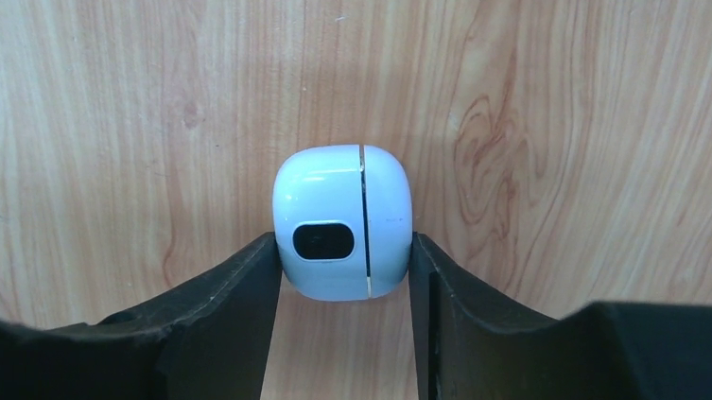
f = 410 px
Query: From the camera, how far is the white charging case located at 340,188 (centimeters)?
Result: 12.2 cm.
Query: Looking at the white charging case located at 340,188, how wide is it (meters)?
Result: 0.043 m.
